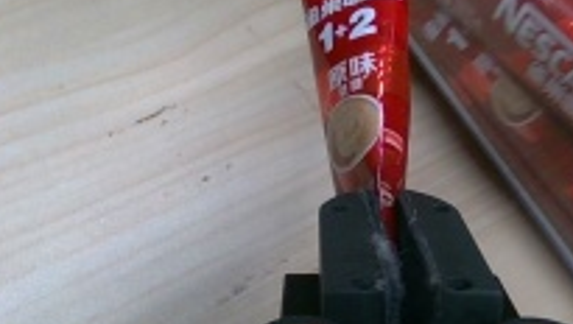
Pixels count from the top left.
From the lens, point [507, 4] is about 140 millimetres away.
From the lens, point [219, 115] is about 184 millimetres away.
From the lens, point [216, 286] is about 155 millimetres away.
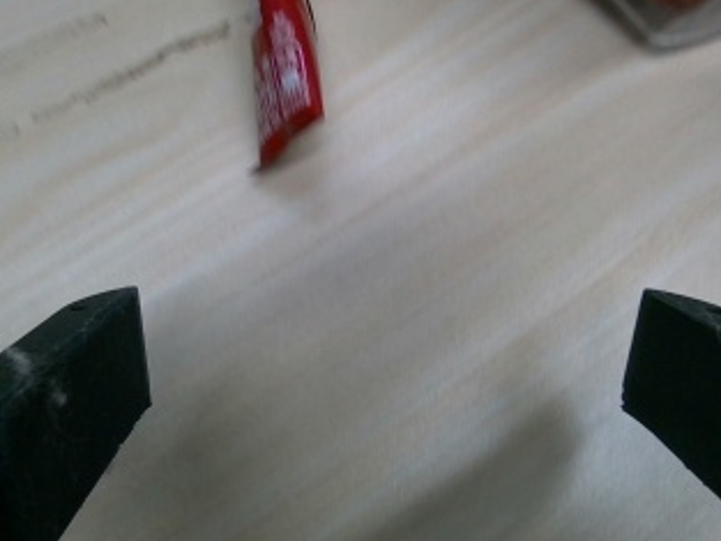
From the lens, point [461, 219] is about 126 millimetres away.
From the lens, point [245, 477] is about 103 millimetres away.
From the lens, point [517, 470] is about 105 millimetres away.
